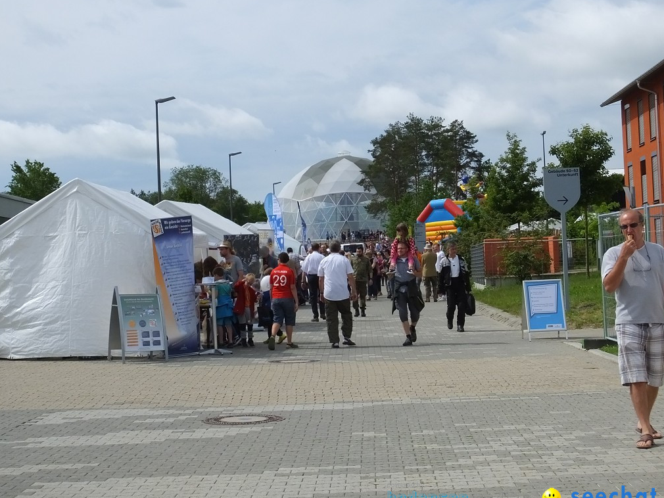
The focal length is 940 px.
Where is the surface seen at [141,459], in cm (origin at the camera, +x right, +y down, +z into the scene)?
(-148, 164, 734)

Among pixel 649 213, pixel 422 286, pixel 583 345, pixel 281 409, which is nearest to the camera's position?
pixel 281 409

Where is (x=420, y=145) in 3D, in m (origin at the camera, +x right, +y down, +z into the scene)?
(7.51, -8.79, 79.81)

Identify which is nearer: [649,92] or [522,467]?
[522,467]

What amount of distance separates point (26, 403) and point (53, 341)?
18.3 feet

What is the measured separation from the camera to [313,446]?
762cm

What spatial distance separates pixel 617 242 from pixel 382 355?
13.7 feet

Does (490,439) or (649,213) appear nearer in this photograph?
(490,439)

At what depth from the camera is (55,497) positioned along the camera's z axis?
6.11 m

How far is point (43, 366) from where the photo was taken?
15407mm

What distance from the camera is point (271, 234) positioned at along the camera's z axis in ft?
117

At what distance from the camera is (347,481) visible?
6.29 m

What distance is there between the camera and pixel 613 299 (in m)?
14.0

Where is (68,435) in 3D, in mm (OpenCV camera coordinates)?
(-2373, 1682, 8481)

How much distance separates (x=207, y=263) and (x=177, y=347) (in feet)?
7.00

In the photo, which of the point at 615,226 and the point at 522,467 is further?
the point at 615,226

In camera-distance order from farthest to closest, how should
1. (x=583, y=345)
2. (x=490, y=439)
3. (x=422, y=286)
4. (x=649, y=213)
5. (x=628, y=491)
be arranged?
(x=422, y=286)
(x=583, y=345)
(x=649, y=213)
(x=490, y=439)
(x=628, y=491)

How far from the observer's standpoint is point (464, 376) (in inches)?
468

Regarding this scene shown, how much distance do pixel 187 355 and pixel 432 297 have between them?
17948mm

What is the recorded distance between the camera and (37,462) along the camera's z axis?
7.32 metres

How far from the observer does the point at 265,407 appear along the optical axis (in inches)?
391

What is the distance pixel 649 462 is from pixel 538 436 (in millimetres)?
1269

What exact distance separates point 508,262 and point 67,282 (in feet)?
64.3
